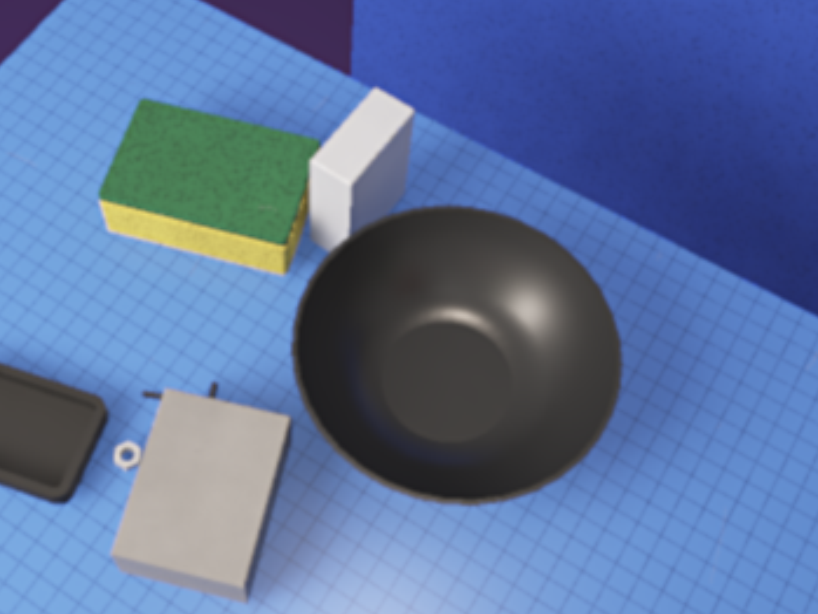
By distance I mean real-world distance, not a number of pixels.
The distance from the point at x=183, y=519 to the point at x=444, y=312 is 8 in.
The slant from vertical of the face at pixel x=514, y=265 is 37 degrees.
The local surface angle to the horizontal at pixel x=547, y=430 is 43 degrees.
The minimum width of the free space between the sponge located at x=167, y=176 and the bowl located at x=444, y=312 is 1 in.
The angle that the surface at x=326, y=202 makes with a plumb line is 0 degrees.
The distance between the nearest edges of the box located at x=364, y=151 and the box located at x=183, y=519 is 4 in.
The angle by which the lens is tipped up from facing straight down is 27 degrees.
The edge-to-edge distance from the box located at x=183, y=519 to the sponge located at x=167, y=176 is 4 in.
